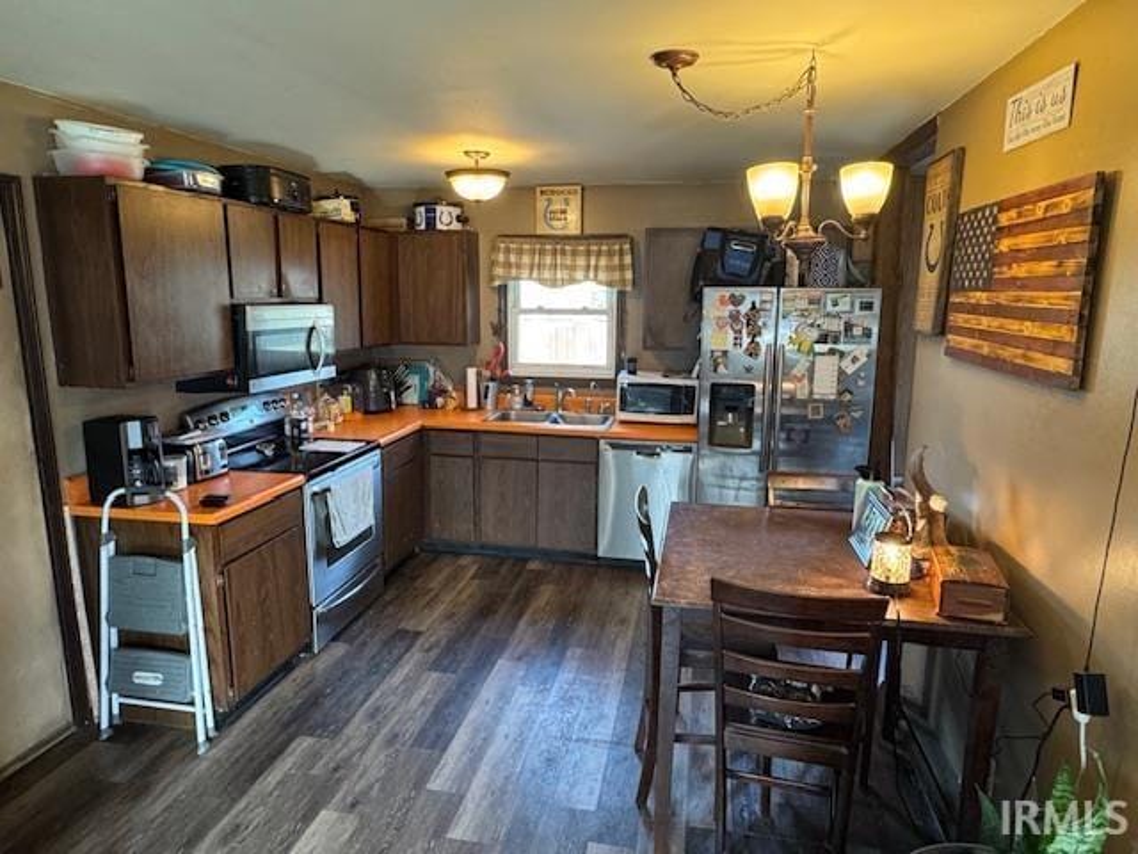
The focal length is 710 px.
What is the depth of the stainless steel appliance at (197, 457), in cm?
308.6
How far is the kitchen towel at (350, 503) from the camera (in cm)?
350.8
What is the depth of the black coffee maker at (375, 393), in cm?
471.1
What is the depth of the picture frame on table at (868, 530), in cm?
231.1
